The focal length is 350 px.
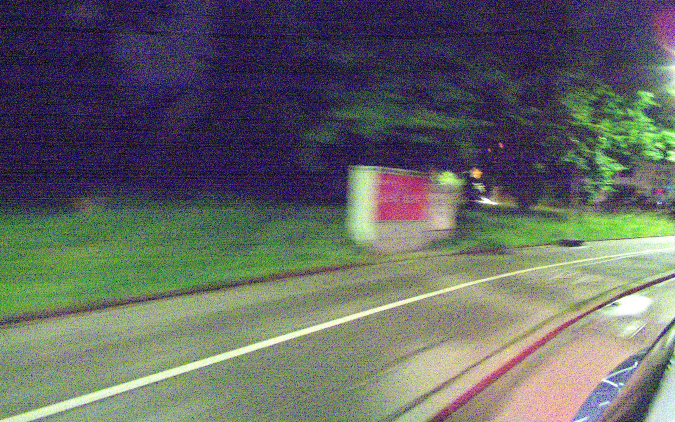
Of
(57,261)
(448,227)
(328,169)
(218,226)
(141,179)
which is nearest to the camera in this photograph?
(57,261)

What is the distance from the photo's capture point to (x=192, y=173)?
14.5 meters

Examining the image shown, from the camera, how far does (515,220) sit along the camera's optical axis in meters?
13.6

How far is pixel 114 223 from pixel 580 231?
1534 centimetres

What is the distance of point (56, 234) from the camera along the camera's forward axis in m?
4.99

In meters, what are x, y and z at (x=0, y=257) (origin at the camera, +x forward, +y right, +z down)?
(4.22, -4.02, 0.59)

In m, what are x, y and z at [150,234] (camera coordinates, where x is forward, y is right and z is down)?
(5.71, -2.98, 0.43)

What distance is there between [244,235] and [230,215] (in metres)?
1.04

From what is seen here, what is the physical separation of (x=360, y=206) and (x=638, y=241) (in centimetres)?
1212

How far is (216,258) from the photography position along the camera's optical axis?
5574 millimetres

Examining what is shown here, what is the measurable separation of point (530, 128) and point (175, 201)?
14671 mm

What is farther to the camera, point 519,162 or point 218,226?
point 519,162

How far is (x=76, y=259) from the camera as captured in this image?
4524mm

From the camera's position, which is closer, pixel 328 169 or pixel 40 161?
pixel 40 161

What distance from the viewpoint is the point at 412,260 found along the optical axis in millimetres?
7562

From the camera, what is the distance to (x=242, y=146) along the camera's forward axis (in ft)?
54.4

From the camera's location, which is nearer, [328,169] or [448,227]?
[448,227]

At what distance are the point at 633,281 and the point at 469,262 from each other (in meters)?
2.88

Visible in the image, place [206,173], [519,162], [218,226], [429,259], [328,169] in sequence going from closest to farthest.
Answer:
[218,226] < [429,259] < [206,173] < [519,162] < [328,169]

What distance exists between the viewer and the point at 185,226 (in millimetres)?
6225

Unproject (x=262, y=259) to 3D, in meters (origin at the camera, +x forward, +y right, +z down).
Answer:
(5.93, -1.19, 0.86)

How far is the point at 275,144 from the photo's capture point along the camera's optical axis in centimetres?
1838

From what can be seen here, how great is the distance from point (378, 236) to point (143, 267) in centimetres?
472
